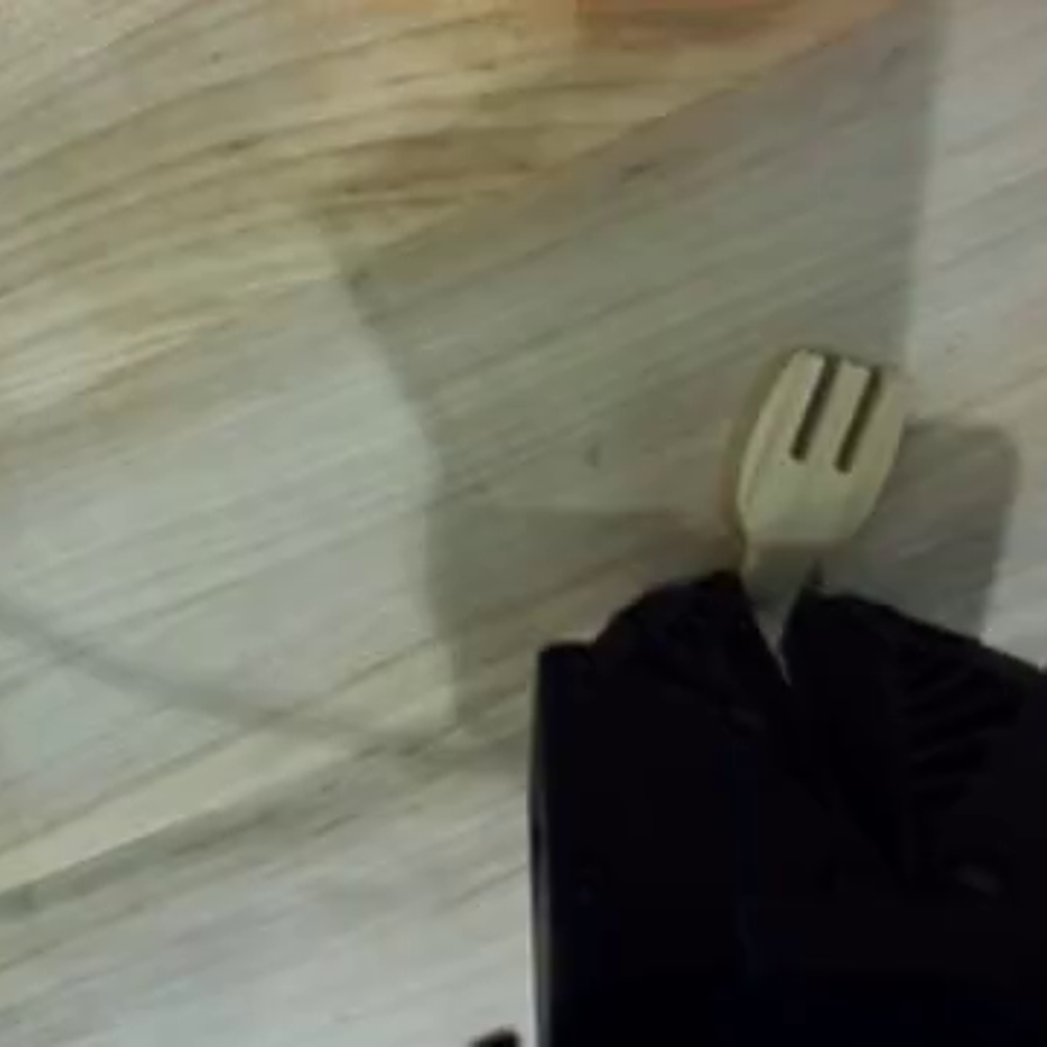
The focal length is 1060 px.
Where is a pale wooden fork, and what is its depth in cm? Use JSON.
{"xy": [818, 452], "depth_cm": 20.1}
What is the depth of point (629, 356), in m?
0.188
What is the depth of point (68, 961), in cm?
24.7
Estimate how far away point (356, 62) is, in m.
0.167
